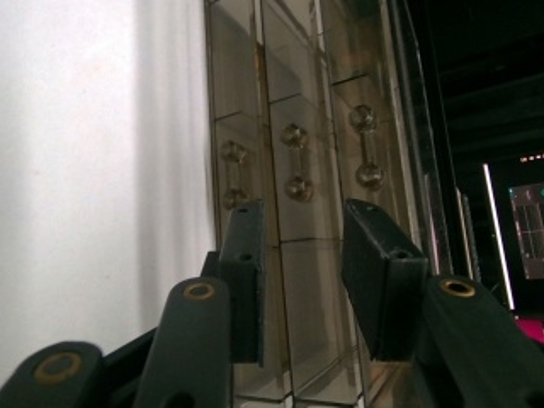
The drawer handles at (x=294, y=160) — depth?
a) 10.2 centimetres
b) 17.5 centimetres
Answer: b
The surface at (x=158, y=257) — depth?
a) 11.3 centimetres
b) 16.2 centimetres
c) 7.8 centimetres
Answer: b
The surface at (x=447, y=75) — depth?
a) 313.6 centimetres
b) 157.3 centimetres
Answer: b
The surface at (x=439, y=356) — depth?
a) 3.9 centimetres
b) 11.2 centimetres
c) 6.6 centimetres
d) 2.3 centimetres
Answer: c
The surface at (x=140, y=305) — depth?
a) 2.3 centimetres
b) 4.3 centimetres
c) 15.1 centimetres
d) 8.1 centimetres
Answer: c
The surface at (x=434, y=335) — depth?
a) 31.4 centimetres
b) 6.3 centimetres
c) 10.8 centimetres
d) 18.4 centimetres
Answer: b
